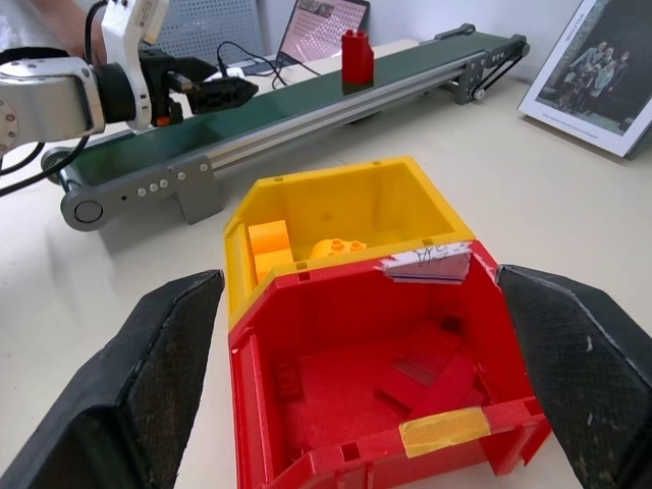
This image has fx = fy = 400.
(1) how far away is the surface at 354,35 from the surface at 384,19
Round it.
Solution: 59 centimetres
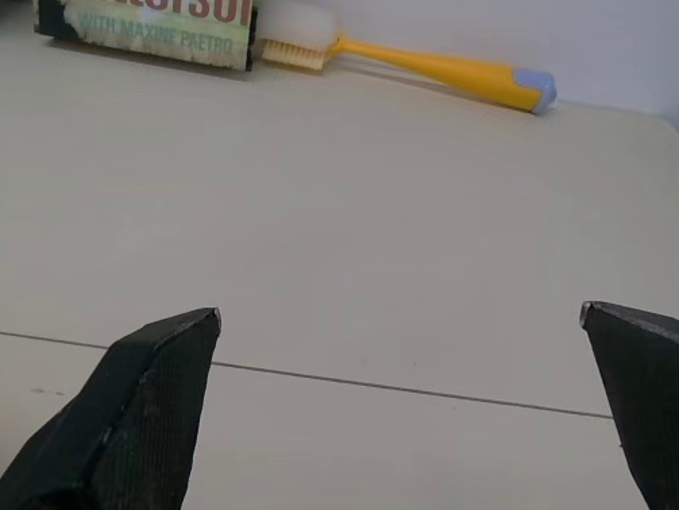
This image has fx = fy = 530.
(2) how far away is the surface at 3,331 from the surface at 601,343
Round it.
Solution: 20 centimetres
